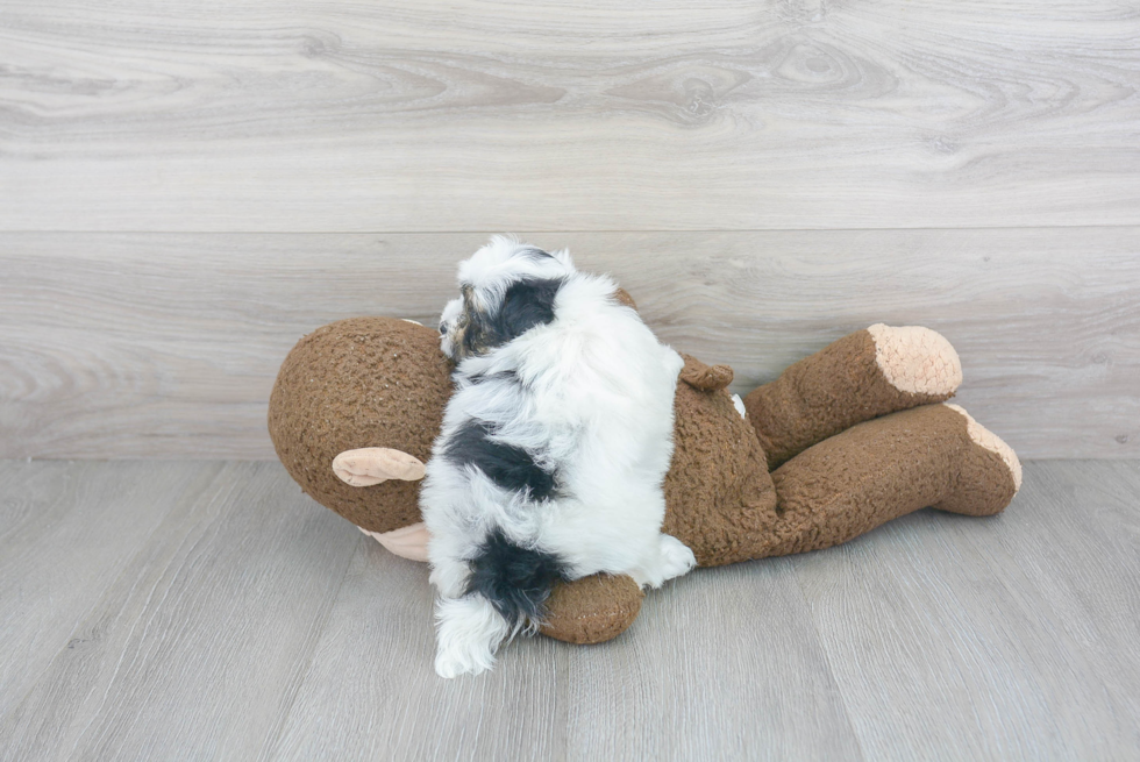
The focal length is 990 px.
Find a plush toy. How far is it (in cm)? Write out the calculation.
Location: (717, 472)
Edge pixels: (275, 438), (1019, 467)
Apparent size = √((1019 - 275)² + (467 - 438)²) = 745 px
Physical size ≈ 52.0 cm
Depth = focal length · physical size / apparent size = 990 · 52.0 / 745 = 69.1 cm
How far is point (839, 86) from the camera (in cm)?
72.8
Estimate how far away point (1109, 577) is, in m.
0.687
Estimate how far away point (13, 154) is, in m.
0.768
